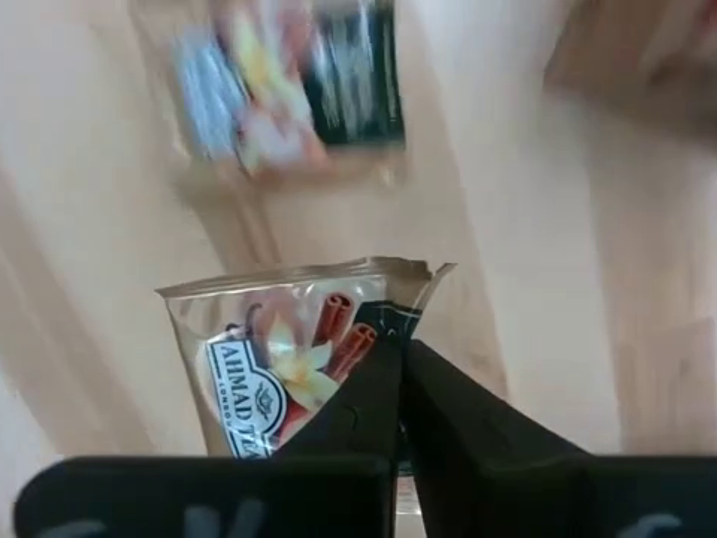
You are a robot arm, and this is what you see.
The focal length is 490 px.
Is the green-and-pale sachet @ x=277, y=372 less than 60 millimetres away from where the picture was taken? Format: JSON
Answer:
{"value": false}
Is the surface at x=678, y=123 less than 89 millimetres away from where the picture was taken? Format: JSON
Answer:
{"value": false}
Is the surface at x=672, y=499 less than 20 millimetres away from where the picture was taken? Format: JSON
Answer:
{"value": false}
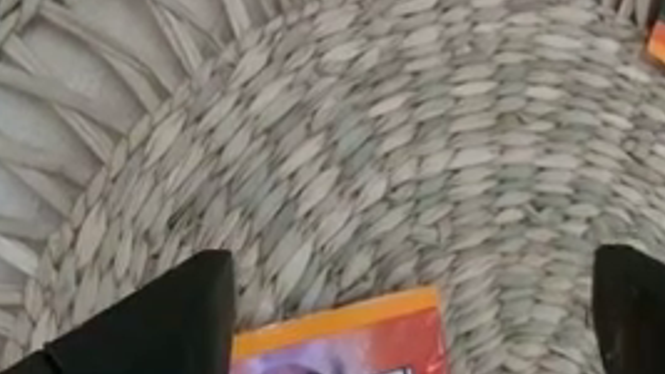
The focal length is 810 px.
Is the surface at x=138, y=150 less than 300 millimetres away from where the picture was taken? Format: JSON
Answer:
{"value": true}
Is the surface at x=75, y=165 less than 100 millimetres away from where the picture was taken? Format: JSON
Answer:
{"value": false}
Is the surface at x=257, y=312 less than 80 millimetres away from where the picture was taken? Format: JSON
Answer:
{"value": false}
